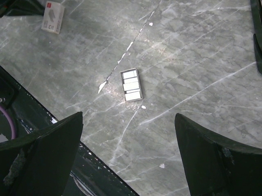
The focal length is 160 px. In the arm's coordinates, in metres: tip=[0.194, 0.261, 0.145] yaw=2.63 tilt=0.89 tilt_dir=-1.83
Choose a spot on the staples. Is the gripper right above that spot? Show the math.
Staples: pixel (131, 85)
Where the gripper would land: (154, 106)
Gap right in the image ≈ -0.036 m
Gap up in the image ≈ 0.036 m
Image right, in the arm's axes = (cos(yaw), sin(yaw)) = (cos(2.63), sin(2.63)) = (-0.872, 0.490)
Image up, in the arm's axes = (-sin(yaw), cos(yaw)) = (-0.490, -0.872)
Move = gap right × image right + gap up × image up = -0.036 × (-0.872, 0.490) + 0.036 × (-0.490, -0.872) = (0.014, -0.049) m
Goal = tip + move = (0.194, 0.261) + (0.014, -0.049) = (0.208, 0.212) m
Length of the move = √(0.014² + (-0.049)²) = 0.051 m
Lined up (within 0.02 m)? 0.051 ≥ 0.02, so no
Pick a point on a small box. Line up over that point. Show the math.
Small box: pixel (53, 17)
Where the gripper would land: (154, 106)
Gap right in the image ≈ -0.204 m
Gap up in the image ≈ 0.177 m
Image right, in the arm's axes = (cos(yaw), sin(yaw)) = (cos(2.63), sin(2.63)) = (-0.872, 0.490)
Image up, in the arm's axes = (-sin(yaw), cos(yaw)) = (-0.490, -0.872)
Move = gap right × image right + gap up × image up = -0.204 × (-0.872, 0.490) + 0.177 × (-0.490, -0.872) = (0.091, -0.254) m
Goal = tip + move = (0.194, 0.261) + (0.091, -0.254) = (0.285, 0.007) m
Length of the move = √(0.091² + (-0.254)²) = 0.270 m
Lined up before moving (within 0.02 m)? 0.270 ≥ 0.02, so no
